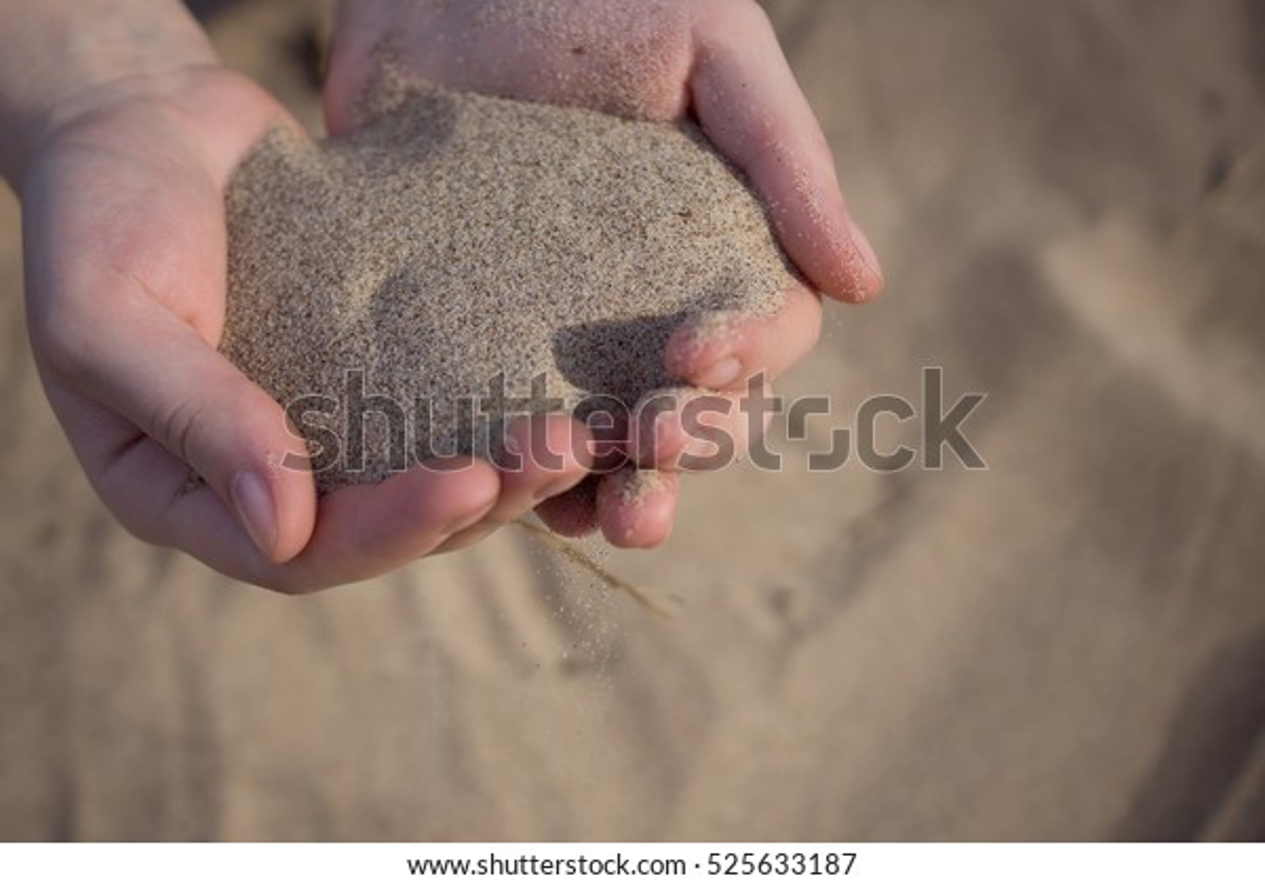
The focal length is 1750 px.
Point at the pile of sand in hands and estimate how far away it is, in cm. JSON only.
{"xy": [479, 270], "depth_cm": 36.4}
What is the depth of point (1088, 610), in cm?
46.6
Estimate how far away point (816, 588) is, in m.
0.472
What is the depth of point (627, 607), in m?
0.466
